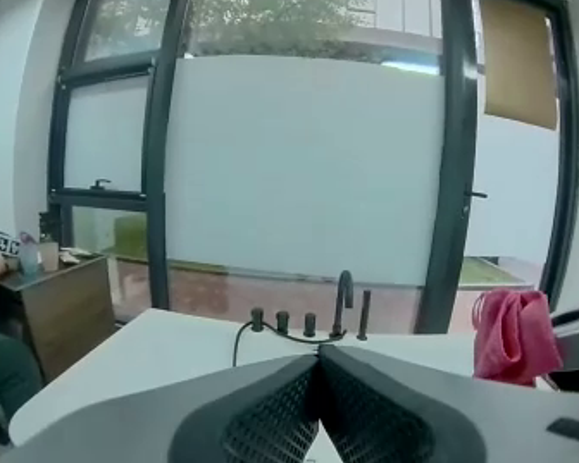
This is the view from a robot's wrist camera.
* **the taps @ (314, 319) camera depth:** 87.2 centimeters.
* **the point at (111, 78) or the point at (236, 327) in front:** The point at (236, 327).
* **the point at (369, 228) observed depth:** 114.5 centimeters.
